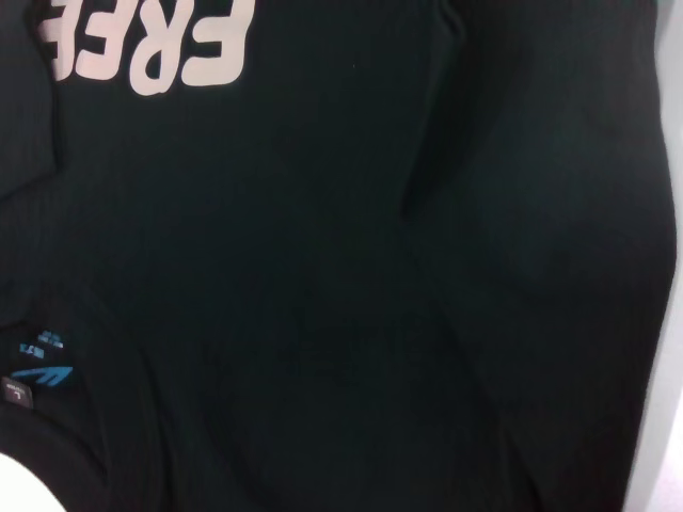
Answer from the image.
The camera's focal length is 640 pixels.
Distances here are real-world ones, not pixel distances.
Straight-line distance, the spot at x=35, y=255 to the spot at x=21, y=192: 1.5 inches.
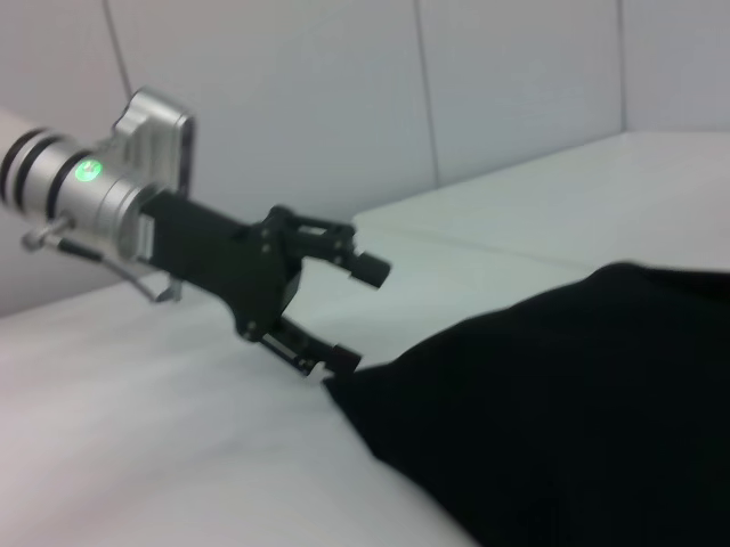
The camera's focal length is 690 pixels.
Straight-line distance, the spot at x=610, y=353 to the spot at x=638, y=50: 33.6 inches.
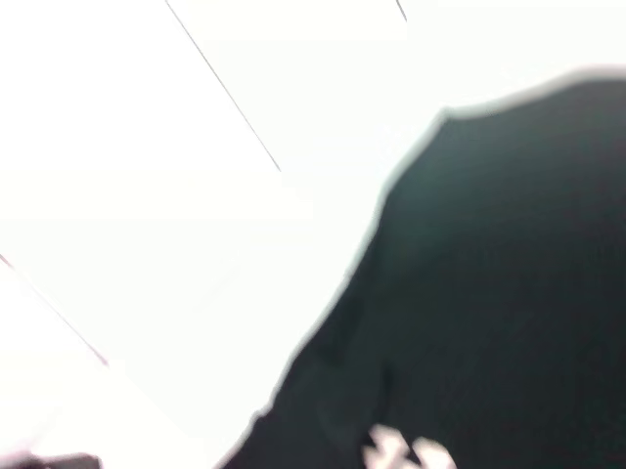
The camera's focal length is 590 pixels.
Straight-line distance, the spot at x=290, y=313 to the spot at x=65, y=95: 17.4 inches.
